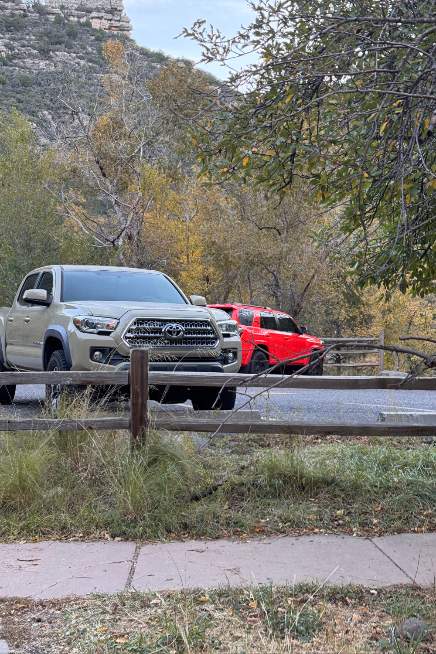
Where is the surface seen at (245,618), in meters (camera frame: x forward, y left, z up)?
(2.81, -0.14, -1.42)

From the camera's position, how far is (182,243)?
2730cm

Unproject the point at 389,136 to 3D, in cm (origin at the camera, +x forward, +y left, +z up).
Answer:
(350, -104, 115)

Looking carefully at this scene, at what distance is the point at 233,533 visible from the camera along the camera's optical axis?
159 inches

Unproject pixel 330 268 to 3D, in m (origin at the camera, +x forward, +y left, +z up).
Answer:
(22.77, -4.43, 2.31)

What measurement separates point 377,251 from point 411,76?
143 inches

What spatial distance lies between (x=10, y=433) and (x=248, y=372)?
7149mm

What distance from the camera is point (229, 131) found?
13.3 feet

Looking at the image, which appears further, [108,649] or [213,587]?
[213,587]

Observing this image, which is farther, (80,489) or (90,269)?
(90,269)

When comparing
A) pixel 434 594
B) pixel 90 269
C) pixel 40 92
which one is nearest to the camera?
pixel 434 594

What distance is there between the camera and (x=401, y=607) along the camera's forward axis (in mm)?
2895

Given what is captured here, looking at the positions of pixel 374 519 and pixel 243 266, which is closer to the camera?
pixel 374 519

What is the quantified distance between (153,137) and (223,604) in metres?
24.7

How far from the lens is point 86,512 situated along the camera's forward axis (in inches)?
163

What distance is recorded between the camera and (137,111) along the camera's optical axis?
25.7 meters

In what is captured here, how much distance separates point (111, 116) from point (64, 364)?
69.6 feet

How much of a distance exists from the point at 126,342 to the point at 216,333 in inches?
47.9

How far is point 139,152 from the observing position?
25375 millimetres

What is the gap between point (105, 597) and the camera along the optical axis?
3051mm

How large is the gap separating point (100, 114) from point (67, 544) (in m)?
26.7

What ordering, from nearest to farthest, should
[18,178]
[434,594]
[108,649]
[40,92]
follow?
[108,649] < [434,594] < [18,178] < [40,92]

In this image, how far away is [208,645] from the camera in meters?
2.55
